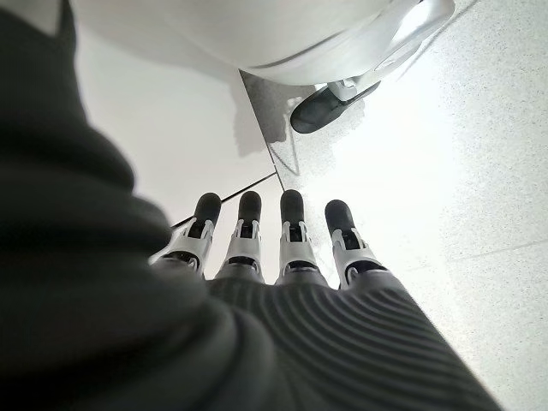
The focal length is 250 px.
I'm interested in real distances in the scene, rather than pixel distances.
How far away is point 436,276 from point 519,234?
160 millimetres

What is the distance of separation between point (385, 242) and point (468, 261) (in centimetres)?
15.1

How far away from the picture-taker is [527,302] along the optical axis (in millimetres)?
470

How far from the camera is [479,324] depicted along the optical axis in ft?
1.699

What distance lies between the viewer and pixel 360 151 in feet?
1.753

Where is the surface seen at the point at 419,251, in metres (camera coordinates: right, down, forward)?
(0.353, 0.094, 0.534)

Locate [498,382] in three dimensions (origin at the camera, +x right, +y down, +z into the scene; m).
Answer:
(0.534, 0.383, 0.527)

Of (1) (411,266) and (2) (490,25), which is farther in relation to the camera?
(1) (411,266)

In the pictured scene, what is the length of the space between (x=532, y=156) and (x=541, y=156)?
0.013 m

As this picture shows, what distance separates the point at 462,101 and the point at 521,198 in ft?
0.657

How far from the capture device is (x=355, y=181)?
0.554 m

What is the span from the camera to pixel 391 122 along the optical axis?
497 millimetres

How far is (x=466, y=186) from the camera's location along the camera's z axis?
472 mm

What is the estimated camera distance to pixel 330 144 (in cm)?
55.6

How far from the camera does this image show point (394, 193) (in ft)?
1.732

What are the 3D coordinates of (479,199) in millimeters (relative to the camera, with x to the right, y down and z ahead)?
(422, -14, 467)

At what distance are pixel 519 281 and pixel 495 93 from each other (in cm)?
35.0

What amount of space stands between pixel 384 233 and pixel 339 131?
0.796 feet

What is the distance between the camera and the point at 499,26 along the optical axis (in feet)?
1.293
